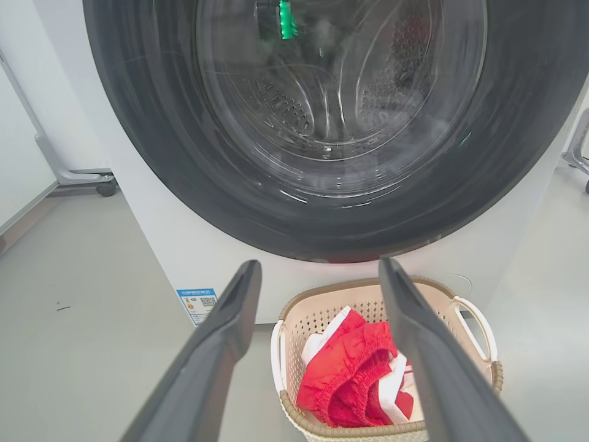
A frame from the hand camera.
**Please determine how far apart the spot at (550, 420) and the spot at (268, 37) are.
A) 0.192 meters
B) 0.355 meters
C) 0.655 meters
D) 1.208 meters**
C

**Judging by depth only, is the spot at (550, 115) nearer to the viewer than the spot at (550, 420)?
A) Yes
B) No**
A

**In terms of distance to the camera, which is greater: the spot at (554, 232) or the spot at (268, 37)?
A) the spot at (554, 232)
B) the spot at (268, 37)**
A

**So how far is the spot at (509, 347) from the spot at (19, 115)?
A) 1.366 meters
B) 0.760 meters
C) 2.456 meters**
A

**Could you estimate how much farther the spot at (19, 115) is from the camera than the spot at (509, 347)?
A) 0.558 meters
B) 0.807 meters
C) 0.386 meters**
C

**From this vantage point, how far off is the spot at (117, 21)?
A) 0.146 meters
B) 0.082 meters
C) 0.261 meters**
C

